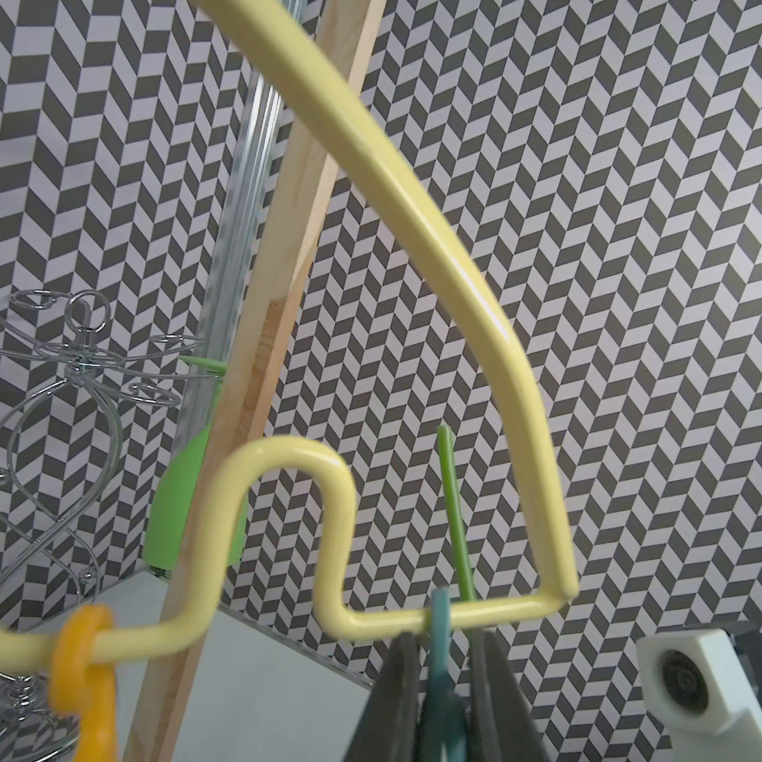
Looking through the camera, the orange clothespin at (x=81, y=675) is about 7.6 centimeters away.
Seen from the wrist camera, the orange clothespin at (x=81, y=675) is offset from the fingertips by 5.7 centimeters to the left.
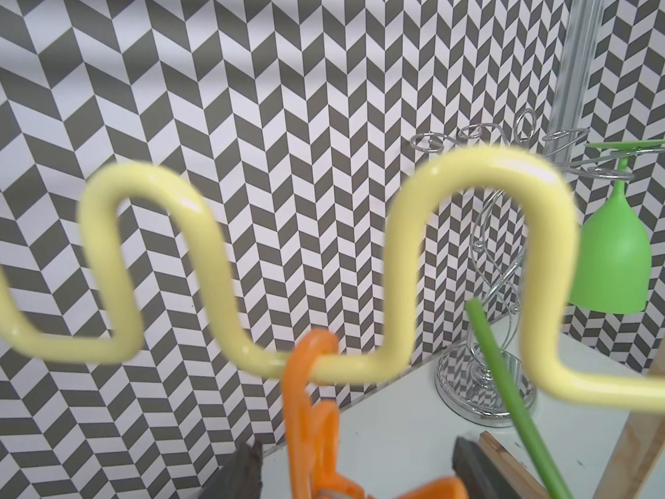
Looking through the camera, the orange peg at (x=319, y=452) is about 7.9 centimeters away.
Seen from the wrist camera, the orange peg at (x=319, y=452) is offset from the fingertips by 0.5 centimeters to the left.
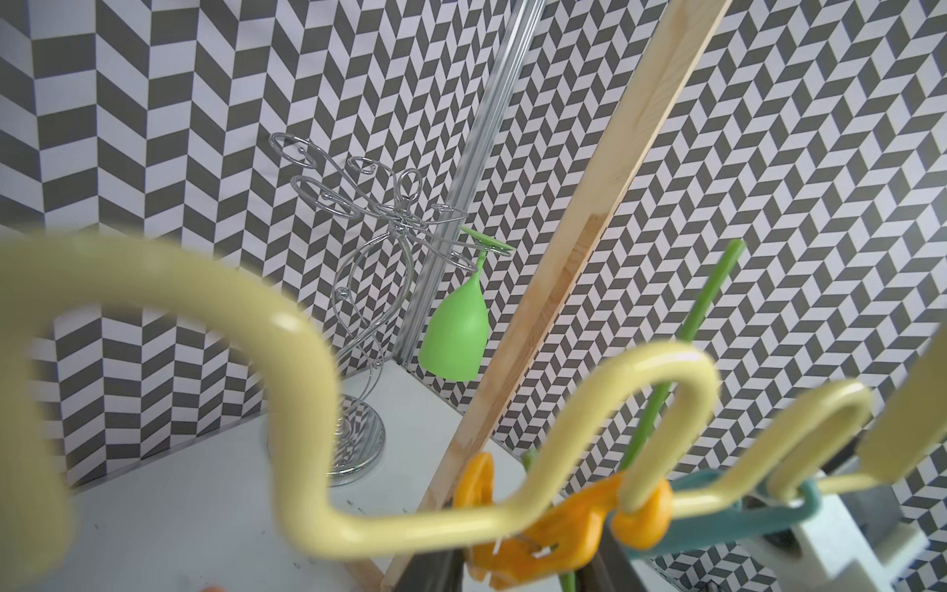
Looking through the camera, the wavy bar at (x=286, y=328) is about 3.5 centimeters away.
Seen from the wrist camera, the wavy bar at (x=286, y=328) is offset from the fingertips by 2.3 centimeters to the left.
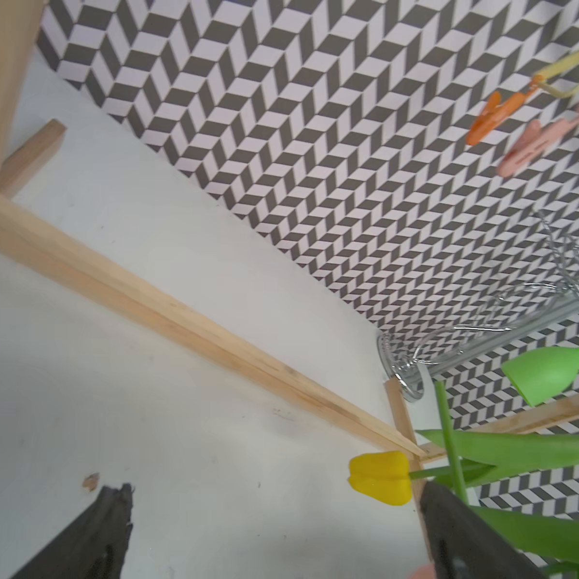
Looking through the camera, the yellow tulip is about 23.6 centimeters away.
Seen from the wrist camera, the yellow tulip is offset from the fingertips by 8.8 centimeters to the right.
